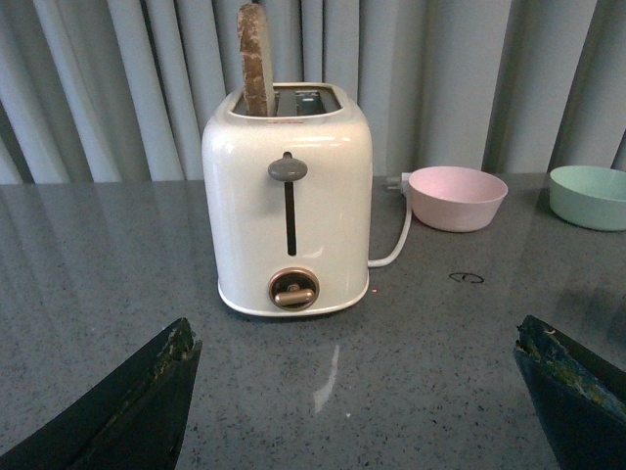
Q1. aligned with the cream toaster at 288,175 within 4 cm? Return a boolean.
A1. true

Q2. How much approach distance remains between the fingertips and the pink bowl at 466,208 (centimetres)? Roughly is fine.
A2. about 31 cm

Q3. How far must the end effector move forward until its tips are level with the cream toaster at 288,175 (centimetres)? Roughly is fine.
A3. about 14 cm

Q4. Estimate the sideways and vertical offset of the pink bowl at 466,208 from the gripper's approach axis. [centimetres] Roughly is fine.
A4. 16 cm to the right, 11 cm down

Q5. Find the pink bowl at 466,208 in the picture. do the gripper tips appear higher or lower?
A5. lower

